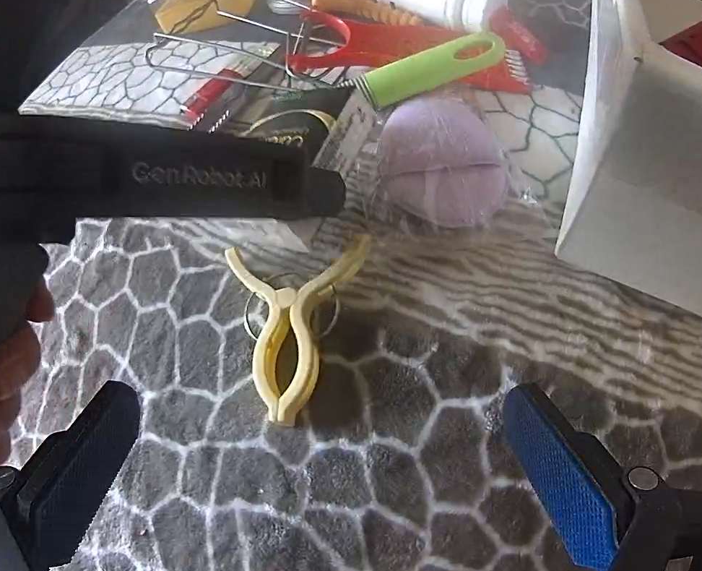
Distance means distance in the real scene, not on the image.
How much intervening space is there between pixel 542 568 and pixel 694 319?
124 mm

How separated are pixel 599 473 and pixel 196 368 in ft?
0.526

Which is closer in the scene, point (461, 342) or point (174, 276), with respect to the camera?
point (461, 342)

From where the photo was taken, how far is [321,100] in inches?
7.03

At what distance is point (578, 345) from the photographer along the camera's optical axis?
6.44 inches

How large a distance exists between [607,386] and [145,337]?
0.669 ft

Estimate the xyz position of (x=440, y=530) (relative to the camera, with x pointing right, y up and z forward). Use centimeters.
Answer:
(3.3, -8.8, 14.0)

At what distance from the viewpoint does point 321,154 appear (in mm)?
167

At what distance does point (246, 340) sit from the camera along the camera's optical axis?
0.612ft

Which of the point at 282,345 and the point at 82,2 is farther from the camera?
the point at 82,2

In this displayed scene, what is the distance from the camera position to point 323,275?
0.179 meters

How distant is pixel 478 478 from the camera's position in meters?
0.147

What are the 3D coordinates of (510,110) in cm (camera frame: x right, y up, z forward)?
(9.3, 9.8, 22.9)

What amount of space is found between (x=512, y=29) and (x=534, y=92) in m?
0.056

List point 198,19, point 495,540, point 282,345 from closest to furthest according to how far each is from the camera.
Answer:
point 495,540 → point 282,345 → point 198,19

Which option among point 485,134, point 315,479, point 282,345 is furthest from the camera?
point 485,134

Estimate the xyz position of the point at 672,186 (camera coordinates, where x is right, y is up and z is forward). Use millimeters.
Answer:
(102, 28, 111)

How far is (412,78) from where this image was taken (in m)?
0.216

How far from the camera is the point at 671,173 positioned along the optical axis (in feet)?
0.351

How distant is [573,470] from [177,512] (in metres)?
0.147

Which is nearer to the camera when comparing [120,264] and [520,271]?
[520,271]

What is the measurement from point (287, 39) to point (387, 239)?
0.184 m

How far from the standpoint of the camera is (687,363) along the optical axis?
149 mm
